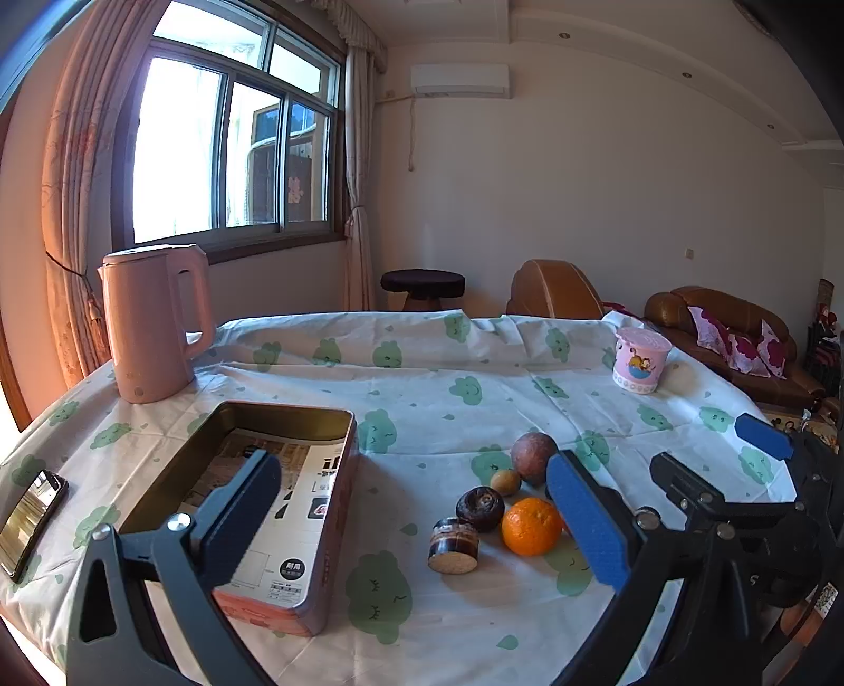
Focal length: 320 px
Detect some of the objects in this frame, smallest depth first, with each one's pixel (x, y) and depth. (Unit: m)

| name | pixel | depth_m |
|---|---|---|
| orange fruit | [533, 526] | 0.189 |
| small brown longan | [507, 482] | 0.249 |
| round reddish-brown fruit | [530, 454] | 0.250 |
| pink paper cup | [641, 355] | 0.398 |
| brown leather sofa | [540, 288] | 1.429 |
| black round stool | [425, 288] | 2.087 |

